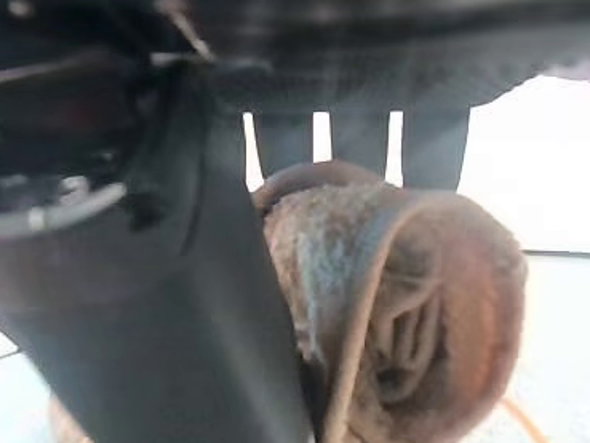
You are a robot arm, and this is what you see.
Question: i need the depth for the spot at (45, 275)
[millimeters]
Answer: Close to 53 mm.

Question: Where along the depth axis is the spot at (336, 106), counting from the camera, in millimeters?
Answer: It's 72 mm away.

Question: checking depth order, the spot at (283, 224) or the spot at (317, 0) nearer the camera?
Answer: Pretty sure it's the spot at (317, 0).

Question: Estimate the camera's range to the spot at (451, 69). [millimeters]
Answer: Looks like 61 mm.

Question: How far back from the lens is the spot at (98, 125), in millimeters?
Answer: Looks like 54 mm.

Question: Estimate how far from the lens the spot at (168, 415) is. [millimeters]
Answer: Close to 65 mm.

